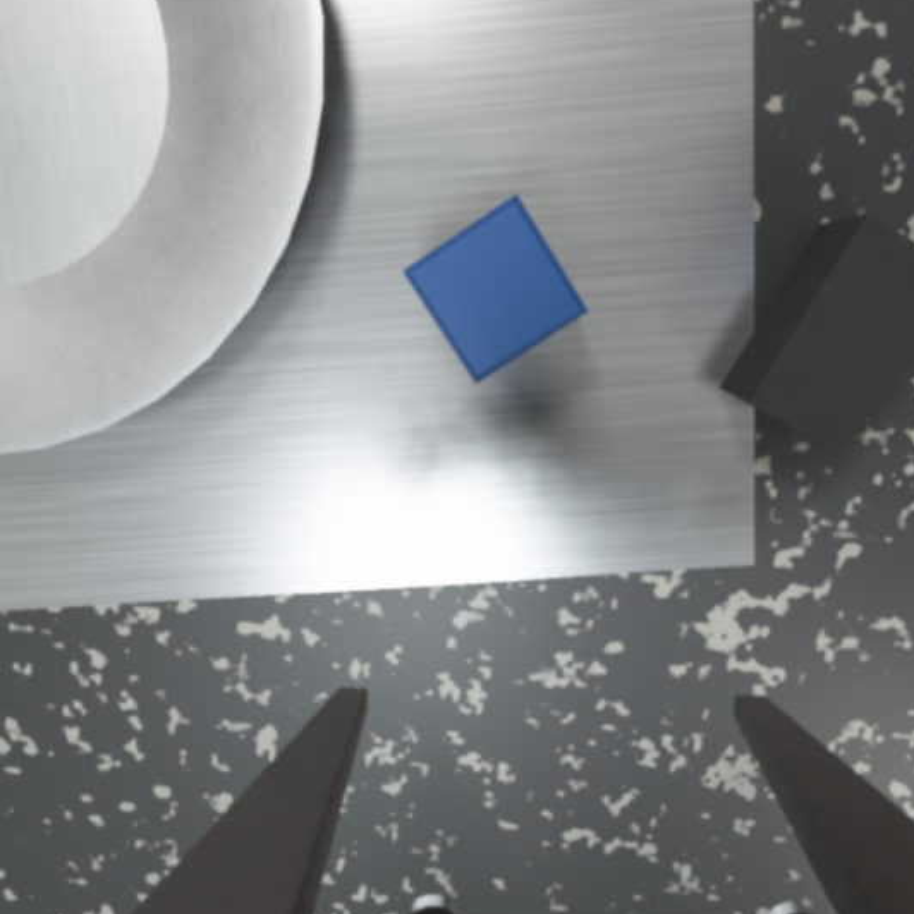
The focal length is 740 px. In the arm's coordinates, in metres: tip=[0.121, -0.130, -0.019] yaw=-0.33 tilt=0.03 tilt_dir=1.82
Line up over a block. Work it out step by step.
Block: at (495, 289)
Going straight down, the gripper lands at: (537, 591)
Gap right in the image ≈ -0.011 m
Gap up in the image ≈ 0.076 m
Image right, in the arm's axes = (cos(yaw), sin(yaw)) = (cos(-0.33), sin(-0.33)) = (0.946, -0.324)
Image up, in the arm's axes = (-sin(yaw), cos(yaw)) = (0.324, 0.946)
Move = gap right * image right + gap up * image up = -0.011 * (0.946, -0.324) + 0.076 * (0.324, 0.946) = (0.014, 0.075) m
New position = tip + move = (0.121, -0.130) + (0.014, 0.075) = (0.135, -0.055) m
Length of the move = sqrt(0.014^2 + 0.075^2) = 0.076 m
Lined up before the move (within 0.02 m)? 0.076 >= 0.02, so no
